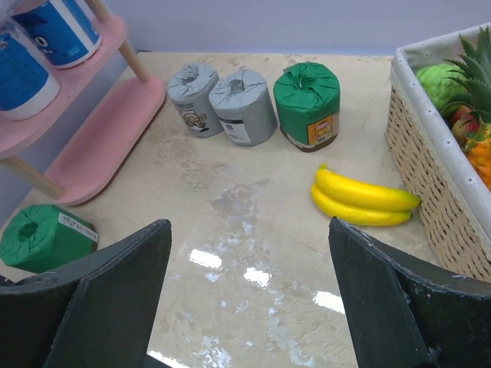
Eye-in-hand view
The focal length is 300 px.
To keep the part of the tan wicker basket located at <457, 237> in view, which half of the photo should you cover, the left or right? Left.
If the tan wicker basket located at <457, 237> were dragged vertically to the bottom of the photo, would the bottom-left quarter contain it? No.
